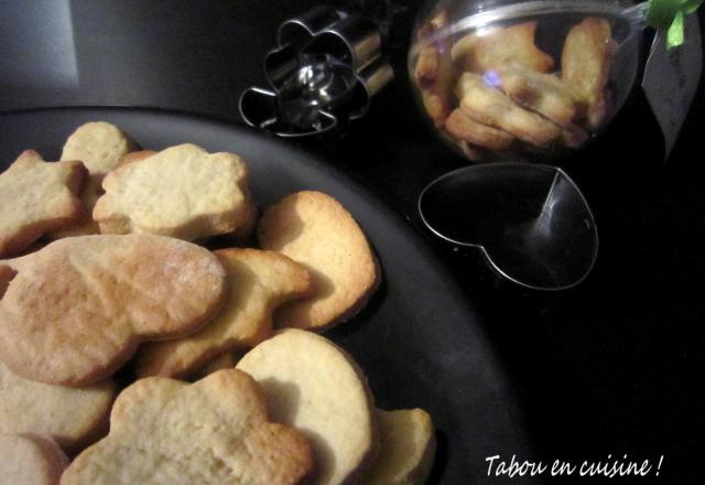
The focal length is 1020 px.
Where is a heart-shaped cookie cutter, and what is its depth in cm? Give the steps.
Position in the image: (516, 221)
Edges: (427, 187), (595, 251)
Span in the image = sqrt((595 - 427)^2 + (251 - 187)^2) = 180 px
Actual span: about 5.6 cm
Depth = focal length * actual span / span in the image = 1020 * 5.6 / 180 = 31.7 cm
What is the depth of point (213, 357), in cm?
26.7
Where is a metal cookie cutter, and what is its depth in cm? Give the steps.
Position in the image: (318, 75)
Edges: (253, 126), (377, 27)
Span in the image = sqrt((377 - 253)^2 + (126 - 27)^2) = 159 px
Actual span: about 5.6 cm
Depth = focal length * actual span / span in the image = 1020 * 5.6 / 159 = 35.9 cm
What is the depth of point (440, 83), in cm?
31.9
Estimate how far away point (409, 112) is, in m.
0.369
